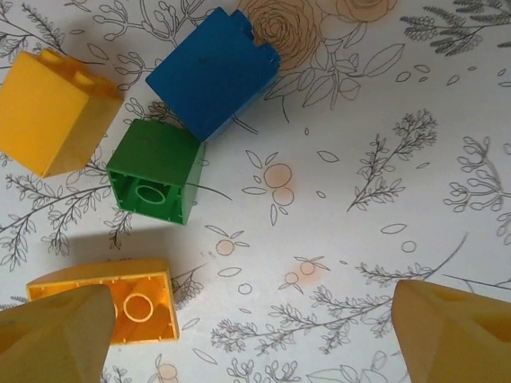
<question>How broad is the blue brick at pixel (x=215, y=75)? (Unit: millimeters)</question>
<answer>39 millimeters</answer>
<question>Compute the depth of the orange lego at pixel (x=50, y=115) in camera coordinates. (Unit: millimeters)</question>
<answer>132 millimeters</answer>
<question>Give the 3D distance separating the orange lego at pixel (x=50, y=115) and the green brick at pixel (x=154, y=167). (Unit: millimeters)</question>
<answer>44 millimeters</answer>
